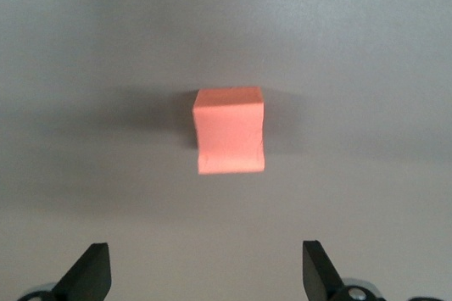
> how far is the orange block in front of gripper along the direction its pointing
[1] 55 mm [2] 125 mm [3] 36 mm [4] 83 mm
2
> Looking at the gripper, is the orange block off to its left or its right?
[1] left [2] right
2
